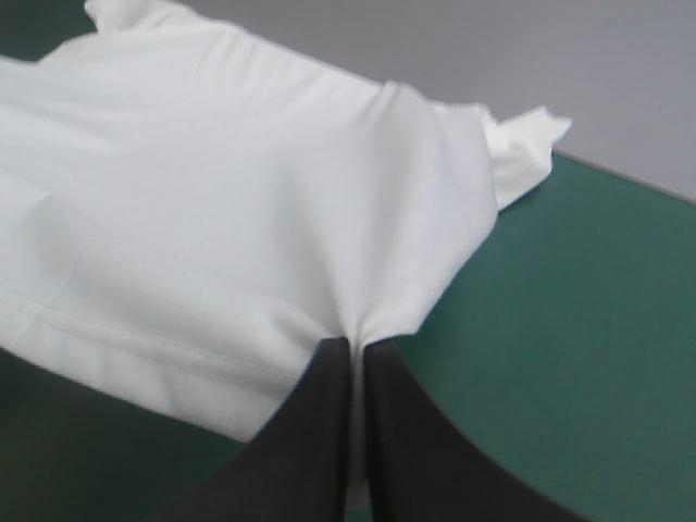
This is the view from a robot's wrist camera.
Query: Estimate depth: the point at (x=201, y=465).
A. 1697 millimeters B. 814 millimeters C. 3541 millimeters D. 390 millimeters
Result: D.
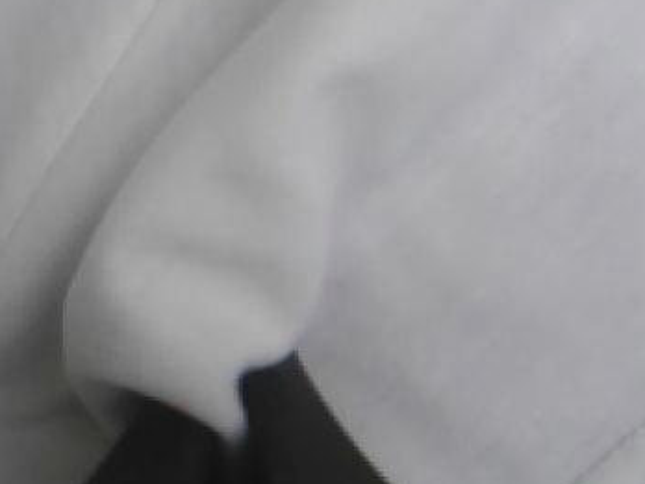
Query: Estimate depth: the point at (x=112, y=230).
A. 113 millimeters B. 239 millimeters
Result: A.
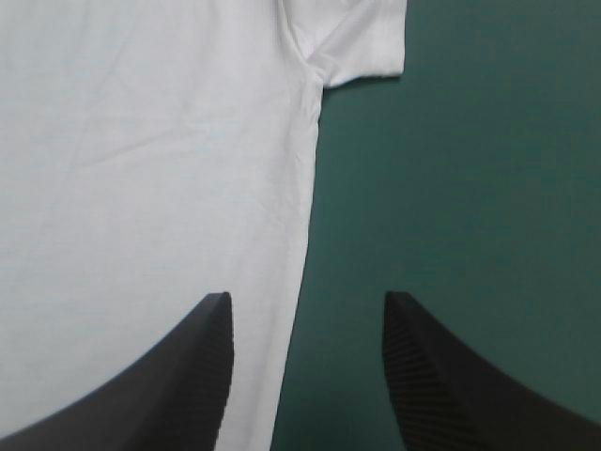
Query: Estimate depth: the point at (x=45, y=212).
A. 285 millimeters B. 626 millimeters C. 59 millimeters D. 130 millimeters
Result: A.
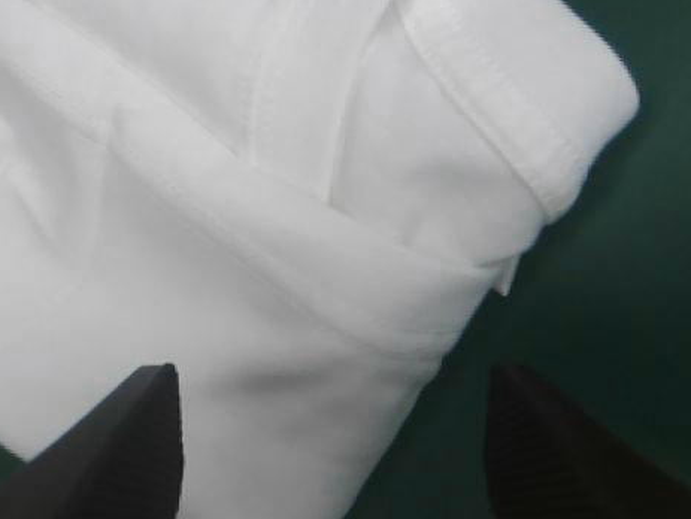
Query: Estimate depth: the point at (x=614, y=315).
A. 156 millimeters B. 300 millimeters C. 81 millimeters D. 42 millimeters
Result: A.
